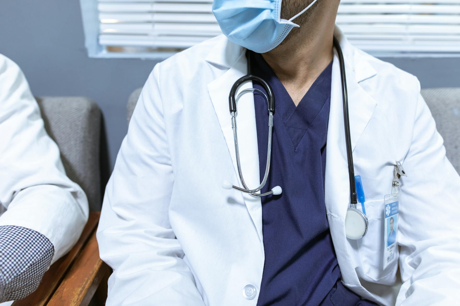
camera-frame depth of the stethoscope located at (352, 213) The stethoscope located at (352, 213) lies at roughly 622 millimeters from the camera.
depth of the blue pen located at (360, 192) The blue pen located at (360, 192) lies at roughly 641 millimeters from the camera.
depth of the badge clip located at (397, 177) The badge clip located at (397, 177) lies at roughly 639 millimeters from the camera.
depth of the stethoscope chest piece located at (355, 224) The stethoscope chest piece located at (355, 224) lies at roughly 619 millimeters from the camera.
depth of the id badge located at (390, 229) The id badge located at (390, 229) lies at roughly 637 millimeters from the camera.
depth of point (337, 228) Point (337, 228) lies at roughly 625 millimeters from the camera.
